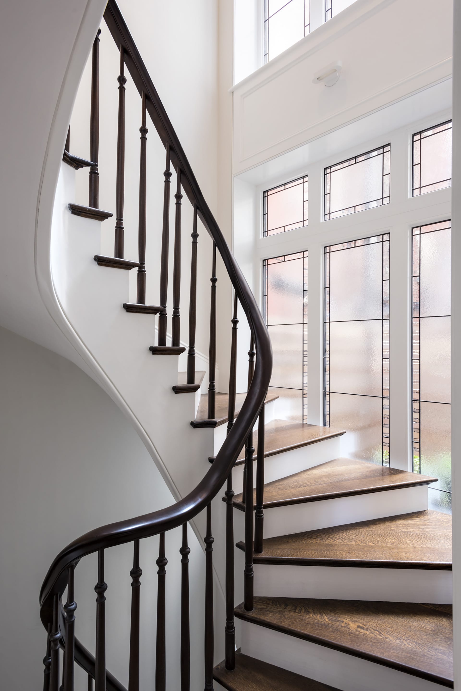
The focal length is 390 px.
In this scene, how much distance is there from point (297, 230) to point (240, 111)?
1.12 meters

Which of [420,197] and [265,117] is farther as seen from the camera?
[265,117]

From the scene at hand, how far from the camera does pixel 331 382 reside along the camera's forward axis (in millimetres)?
2732

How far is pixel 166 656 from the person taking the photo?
8.60 ft

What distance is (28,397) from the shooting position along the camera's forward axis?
245cm

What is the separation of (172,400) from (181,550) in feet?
2.29

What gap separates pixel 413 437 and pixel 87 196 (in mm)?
2536

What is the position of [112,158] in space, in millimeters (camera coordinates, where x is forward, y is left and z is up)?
(2715, 814, 1293)

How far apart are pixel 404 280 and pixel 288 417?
4.24ft

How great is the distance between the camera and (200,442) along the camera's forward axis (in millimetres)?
1884

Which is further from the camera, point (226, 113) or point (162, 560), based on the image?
point (226, 113)

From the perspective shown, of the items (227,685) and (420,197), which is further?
(420,197)

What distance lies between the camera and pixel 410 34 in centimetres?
213

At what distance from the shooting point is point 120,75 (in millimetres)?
1570

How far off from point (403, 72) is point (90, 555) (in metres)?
3.34

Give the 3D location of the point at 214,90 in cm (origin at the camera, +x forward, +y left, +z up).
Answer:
(331, 14, 215)

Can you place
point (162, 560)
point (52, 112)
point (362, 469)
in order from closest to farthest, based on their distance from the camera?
point (52, 112)
point (162, 560)
point (362, 469)

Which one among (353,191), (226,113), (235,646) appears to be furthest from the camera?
(226,113)

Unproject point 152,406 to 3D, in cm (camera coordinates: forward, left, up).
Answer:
(174, 35, -27)

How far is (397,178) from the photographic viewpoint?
2365mm

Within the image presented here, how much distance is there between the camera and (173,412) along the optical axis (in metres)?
1.81

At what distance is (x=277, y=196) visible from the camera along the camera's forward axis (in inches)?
125

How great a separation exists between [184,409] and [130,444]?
1.01 m
